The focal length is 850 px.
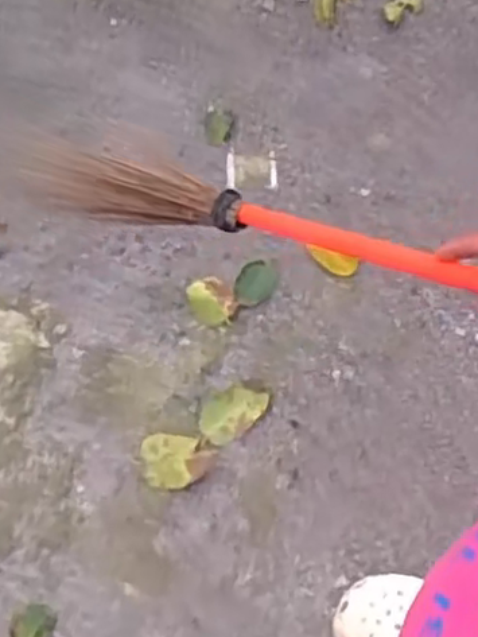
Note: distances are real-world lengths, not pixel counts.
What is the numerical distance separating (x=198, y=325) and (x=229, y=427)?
0.192 meters

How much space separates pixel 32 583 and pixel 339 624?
466 millimetres

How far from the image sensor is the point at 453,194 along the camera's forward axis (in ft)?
5.447

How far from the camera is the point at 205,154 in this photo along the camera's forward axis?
169.1 cm

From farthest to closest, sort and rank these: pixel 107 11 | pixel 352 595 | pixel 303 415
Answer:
pixel 107 11
pixel 303 415
pixel 352 595

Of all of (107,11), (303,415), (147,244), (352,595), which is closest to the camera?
(352,595)

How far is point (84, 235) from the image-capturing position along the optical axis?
5.282 feet

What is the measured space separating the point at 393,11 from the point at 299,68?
27.2 cm

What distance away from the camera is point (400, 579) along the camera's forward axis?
1308 mm

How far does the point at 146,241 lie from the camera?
1.597 metres

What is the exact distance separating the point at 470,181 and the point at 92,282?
76.7 centimetres

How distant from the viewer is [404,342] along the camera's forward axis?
1495mm

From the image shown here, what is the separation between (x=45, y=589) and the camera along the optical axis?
135.2 centimetres

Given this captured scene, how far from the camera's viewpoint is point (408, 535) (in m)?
1.367

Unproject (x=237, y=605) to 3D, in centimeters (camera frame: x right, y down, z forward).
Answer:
(0.1, 42.9, 132.9)

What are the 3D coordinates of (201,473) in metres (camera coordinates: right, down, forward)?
(-0.057, 0.242, 1.381)

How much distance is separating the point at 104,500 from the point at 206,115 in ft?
2.582

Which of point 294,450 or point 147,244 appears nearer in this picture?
point 294,450

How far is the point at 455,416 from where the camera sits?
1441mm

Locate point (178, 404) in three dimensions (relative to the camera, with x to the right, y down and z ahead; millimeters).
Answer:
(-100, 143, 1472)

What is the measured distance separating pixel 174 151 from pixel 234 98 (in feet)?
0.596

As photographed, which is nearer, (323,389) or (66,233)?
(323,389)
